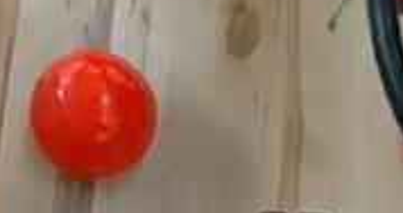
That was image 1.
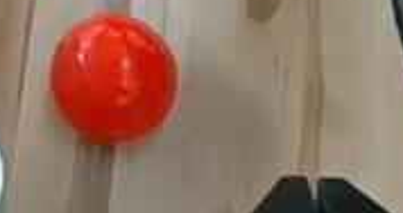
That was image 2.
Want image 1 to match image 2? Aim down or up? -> Down
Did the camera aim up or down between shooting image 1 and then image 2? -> Down
